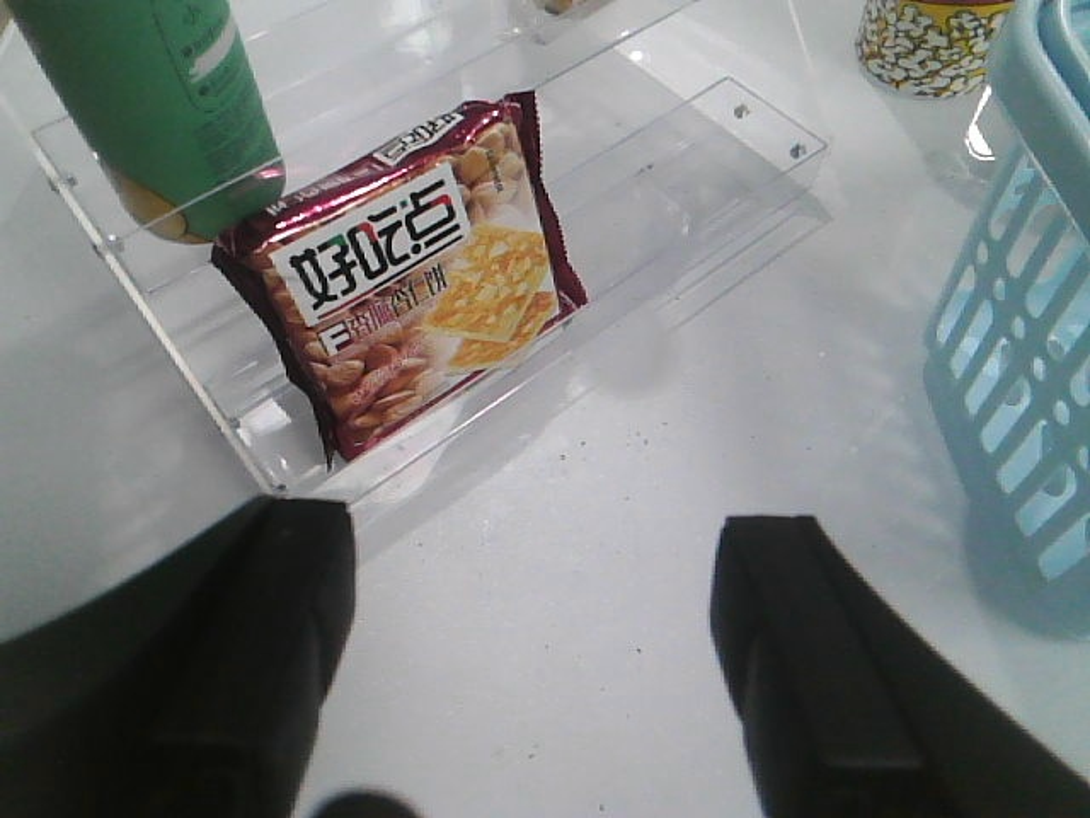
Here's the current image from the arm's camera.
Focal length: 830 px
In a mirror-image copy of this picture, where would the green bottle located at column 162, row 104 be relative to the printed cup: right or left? right
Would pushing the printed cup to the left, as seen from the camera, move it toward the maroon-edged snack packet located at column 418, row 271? yes
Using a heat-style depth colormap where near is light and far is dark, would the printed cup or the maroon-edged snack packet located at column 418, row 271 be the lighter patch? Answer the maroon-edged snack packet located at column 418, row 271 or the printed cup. the maroon-edged snack packet
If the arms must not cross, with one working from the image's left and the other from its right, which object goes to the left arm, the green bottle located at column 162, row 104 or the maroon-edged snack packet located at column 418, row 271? the green bottle
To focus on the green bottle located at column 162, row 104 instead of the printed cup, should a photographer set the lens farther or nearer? nearer
